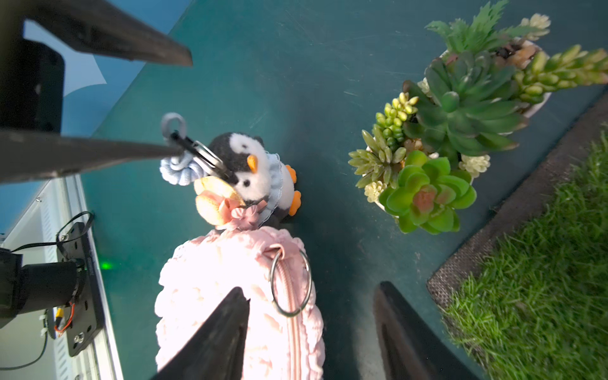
Operator: How far apart are the fingertips and the penguin plush at pixel (253, 171) (millimetres)? No need to be exact. Number only.
Robot: 100
